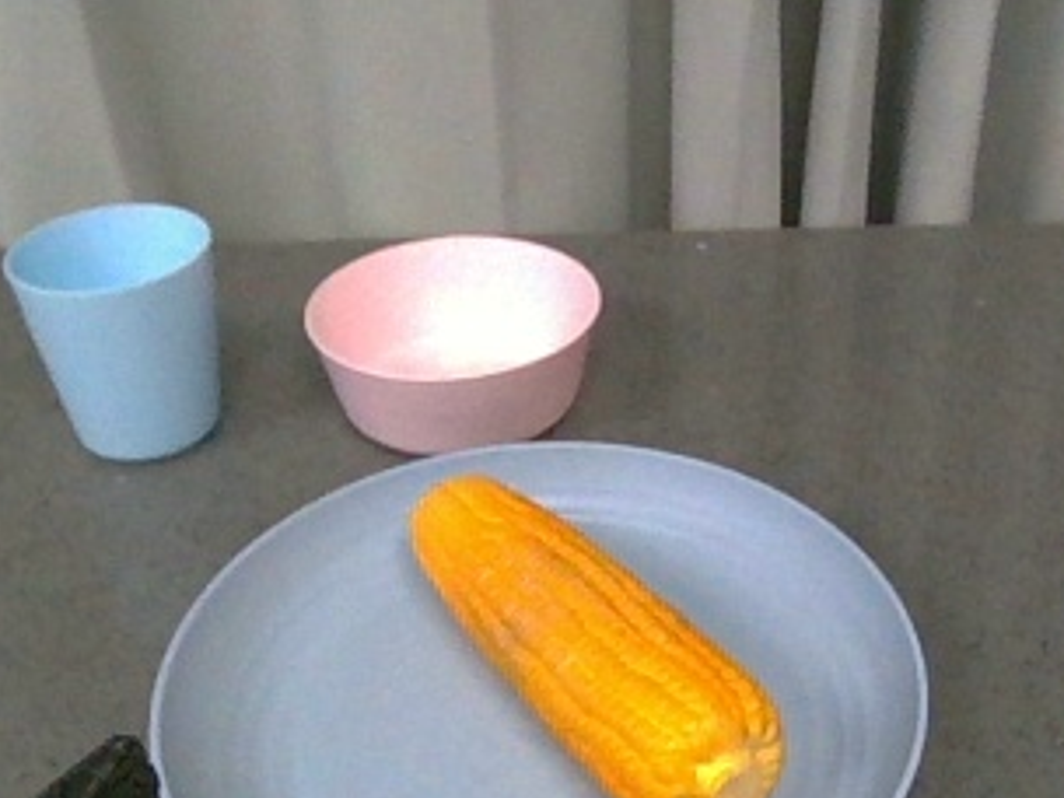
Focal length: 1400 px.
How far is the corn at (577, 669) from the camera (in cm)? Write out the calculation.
True size ≈ 4.9 cm
Opposite edges: (534, 713), (655, 592)
Size in pixels = √((655 − 534)² + (713 − 592)²) = 171 px
Depth = focal length × true size ÷ size in pixels = 1400 × 4.9 ÷ 171 = 40.1 cm
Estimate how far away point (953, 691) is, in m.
0.439
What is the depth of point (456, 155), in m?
0.695
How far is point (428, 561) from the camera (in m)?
0.452
